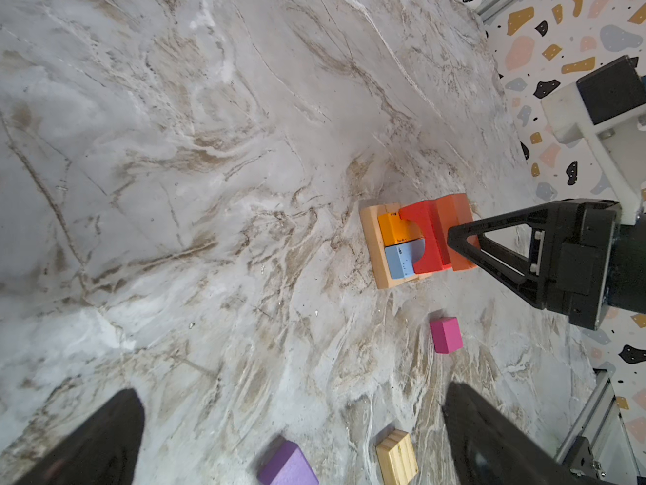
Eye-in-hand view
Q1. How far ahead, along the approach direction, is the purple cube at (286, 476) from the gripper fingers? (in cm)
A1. 5.9 cm along the approach axis.

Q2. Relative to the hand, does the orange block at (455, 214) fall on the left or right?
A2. Right, as far as I can tell.

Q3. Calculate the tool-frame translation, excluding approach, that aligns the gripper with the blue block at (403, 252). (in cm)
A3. It's 10.2 cm right and 7.7 cm down in the gripper's frame.

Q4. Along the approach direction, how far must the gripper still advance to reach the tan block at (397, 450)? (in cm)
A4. Approximately 10.1 cm.

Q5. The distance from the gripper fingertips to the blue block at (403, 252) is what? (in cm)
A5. Looks like 23.8 cm.

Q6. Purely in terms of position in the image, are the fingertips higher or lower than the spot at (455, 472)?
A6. In the image, the fingertips appear higher than the spot at (455, 472).

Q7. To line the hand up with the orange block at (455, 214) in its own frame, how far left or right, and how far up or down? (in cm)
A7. Move 13.6 cm right and 3.4 cm down.

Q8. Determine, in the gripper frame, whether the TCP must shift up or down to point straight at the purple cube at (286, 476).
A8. It's down in the gripper's frame.

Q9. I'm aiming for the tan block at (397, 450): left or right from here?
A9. Looks like right.

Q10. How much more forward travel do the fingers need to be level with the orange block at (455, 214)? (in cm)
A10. Something like 18.7 cm.

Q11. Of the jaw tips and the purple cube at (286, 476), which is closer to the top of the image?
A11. The jaw tips are closer to the top edge than the purple cube at (286, 476).

